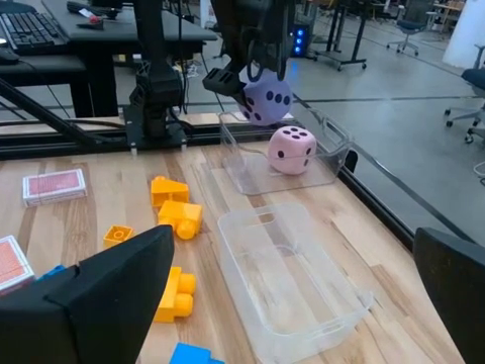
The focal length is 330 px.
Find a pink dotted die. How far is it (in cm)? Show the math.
Location: (292, 147)
Opposite edges: (269, 140), (311, 159)
Size in the image = √((311 - 269)² + (159 - 140)²) = 46 px
Actual size ≈ 10.0 cm
Distance = focal length × actual size / size in the image = 330 × 10.0 / 46 = 71.7 cm
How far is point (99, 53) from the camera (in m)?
0.969
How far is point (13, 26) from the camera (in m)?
1.100
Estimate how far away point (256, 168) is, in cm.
63.3
